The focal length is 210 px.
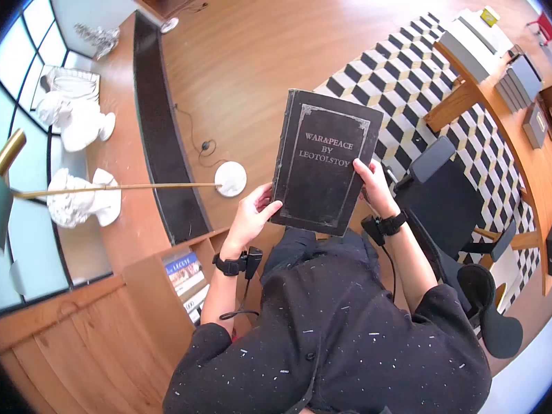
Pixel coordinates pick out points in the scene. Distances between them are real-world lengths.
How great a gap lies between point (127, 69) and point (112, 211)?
119.5 centimetres

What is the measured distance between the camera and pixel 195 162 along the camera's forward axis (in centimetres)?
157.4

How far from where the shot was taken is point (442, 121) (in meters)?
1.093

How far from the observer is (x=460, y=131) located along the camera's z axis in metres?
1.058

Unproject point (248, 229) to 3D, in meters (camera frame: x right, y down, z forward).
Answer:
(-0.053, 0.042, 0.399)

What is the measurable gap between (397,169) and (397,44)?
40.78 inches

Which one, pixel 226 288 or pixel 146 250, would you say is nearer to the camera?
pixel 226 288

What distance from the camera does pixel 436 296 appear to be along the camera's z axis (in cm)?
25.2

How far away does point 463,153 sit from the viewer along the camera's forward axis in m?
1.079

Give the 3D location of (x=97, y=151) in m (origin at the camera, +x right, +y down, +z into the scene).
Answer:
(-1.547, -0.464, 1.300)

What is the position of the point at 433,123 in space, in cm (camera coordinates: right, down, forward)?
(112.0, -59.1, 110.8)

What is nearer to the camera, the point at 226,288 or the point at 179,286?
the point at 226,288

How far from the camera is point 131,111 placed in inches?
45.61

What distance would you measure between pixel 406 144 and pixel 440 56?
2.892ft

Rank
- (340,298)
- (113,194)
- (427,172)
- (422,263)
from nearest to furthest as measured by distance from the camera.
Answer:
(340,298), (422,263), (427,172), (113,194)

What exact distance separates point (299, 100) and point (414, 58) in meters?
1.576

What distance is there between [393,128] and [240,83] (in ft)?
3.928

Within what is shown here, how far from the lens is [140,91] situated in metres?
1.436

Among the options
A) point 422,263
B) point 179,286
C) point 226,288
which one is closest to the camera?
point 422,263

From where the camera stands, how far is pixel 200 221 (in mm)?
1449

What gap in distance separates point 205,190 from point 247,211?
1.280 meters

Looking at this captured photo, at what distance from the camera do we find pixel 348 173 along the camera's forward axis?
373 millimetres
